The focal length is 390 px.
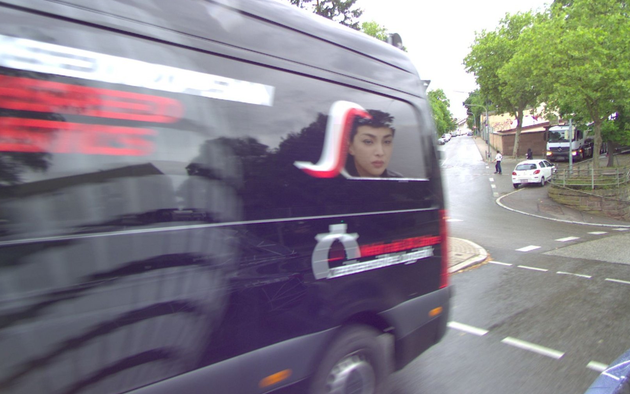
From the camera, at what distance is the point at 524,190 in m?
22.0

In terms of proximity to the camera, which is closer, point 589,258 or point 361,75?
point 361,75

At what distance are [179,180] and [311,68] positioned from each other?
1.04m

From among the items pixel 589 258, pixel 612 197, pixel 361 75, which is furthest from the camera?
pixel 612 197

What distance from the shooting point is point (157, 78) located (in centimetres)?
161

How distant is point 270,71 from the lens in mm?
1973

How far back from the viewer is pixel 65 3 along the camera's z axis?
137cm

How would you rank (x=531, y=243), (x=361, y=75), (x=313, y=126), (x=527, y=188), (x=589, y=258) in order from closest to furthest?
1. (x=313, y=126)
2. (x=361, y=75)
3. (x=589, y=258)
4. (x=531, y=243)
5. (x=527, y=188)

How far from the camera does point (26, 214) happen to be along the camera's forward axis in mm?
1204

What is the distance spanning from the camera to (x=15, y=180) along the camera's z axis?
123 centimetres

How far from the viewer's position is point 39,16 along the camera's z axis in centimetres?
132

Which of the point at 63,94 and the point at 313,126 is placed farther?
the point at 313,126

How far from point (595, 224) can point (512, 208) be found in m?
3.21

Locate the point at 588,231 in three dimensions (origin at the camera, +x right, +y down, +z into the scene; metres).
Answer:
(8.71, 1.06, 12.67)

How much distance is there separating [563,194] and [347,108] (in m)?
20.7

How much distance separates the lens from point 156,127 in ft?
4.78

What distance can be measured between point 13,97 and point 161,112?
0.47m

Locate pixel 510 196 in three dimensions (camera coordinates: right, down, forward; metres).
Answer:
(10.36, -0.07, 20.89)

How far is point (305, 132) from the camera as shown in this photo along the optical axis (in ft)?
7.03

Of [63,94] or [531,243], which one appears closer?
[63,94]

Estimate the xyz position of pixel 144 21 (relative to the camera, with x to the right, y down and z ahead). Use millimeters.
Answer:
(-715, -707, 1573)

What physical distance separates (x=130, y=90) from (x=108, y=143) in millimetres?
210

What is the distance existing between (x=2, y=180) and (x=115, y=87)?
1.64 ft
